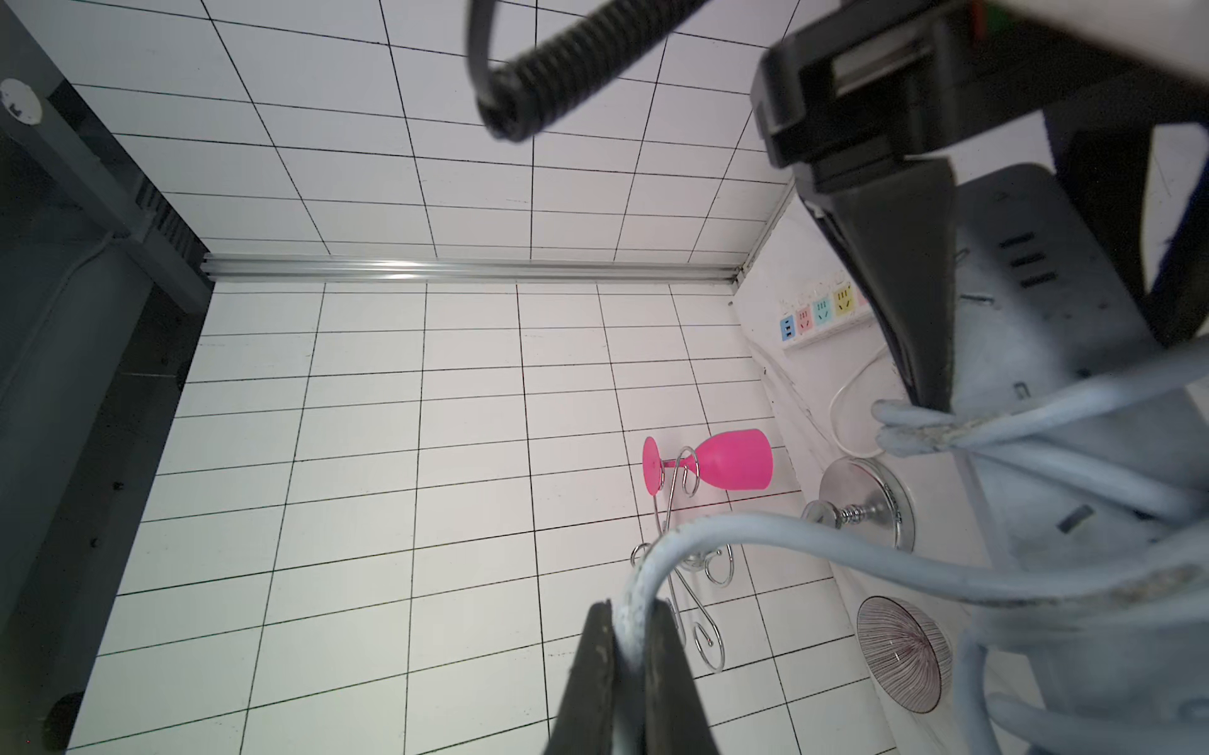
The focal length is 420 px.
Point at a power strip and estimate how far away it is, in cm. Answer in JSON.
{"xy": [833, 307], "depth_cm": 57.6}
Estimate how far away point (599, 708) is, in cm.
6.5
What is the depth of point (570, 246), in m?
0.801
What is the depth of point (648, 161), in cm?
68.5
